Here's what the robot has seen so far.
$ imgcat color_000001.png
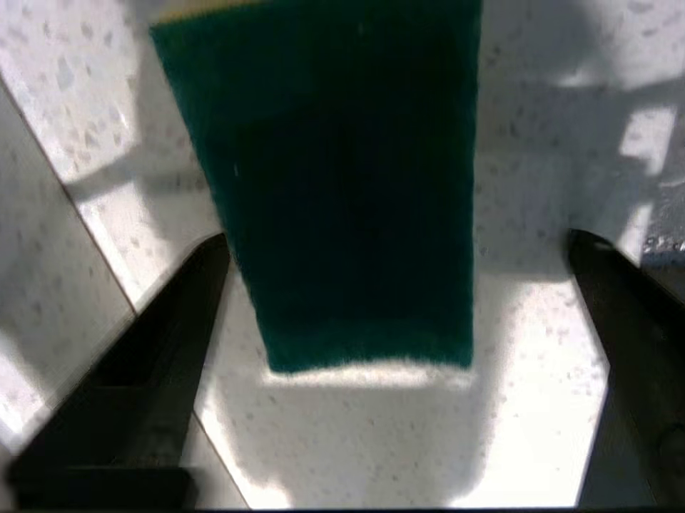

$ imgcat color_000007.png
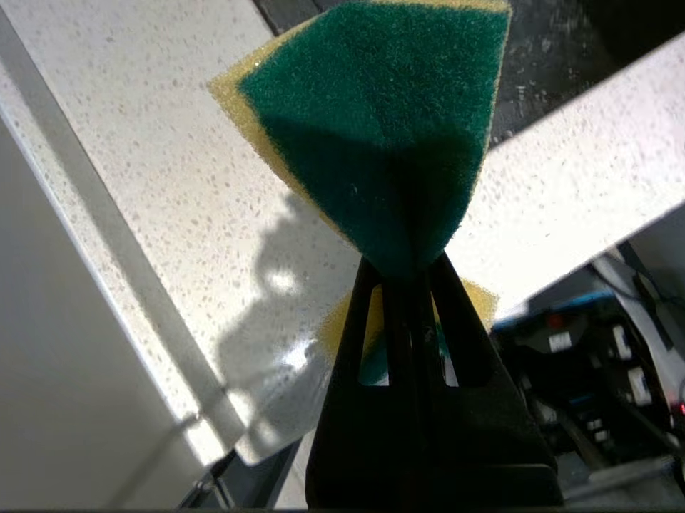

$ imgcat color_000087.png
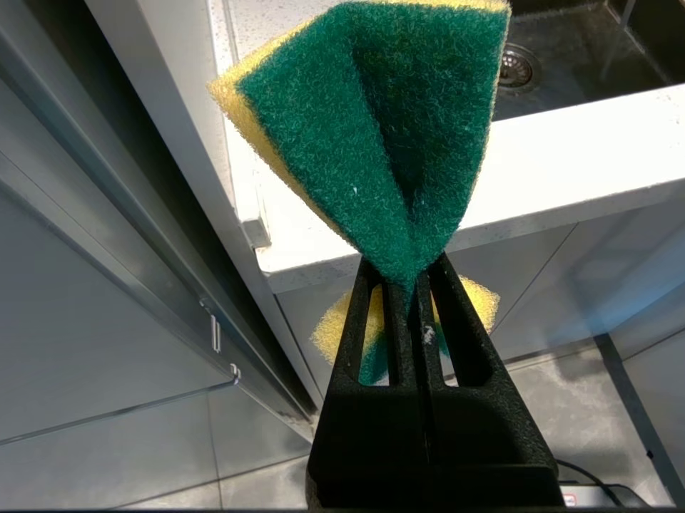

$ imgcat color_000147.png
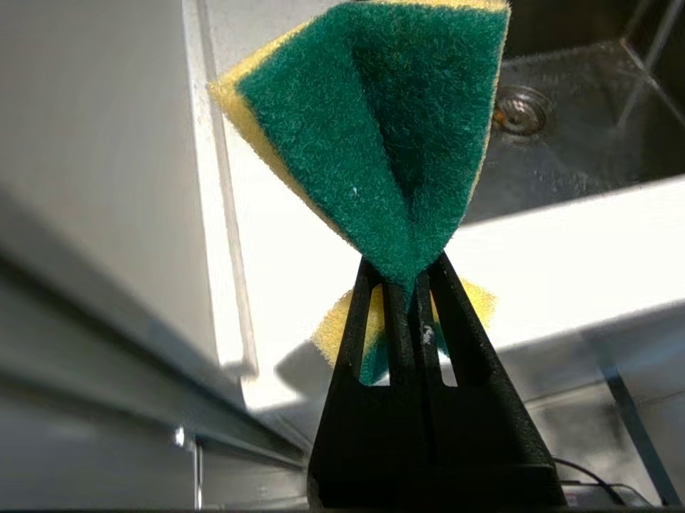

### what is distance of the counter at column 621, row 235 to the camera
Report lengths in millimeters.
356

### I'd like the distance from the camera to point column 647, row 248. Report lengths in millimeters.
350

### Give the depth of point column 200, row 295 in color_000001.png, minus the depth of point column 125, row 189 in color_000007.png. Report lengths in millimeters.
-221

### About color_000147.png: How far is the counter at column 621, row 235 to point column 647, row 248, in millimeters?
21

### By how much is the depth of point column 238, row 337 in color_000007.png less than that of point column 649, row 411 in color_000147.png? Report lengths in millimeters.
629

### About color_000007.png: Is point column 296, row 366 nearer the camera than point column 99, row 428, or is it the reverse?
point column 99, row 428

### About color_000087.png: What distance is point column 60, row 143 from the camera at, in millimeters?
197

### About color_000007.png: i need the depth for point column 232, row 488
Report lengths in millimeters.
364

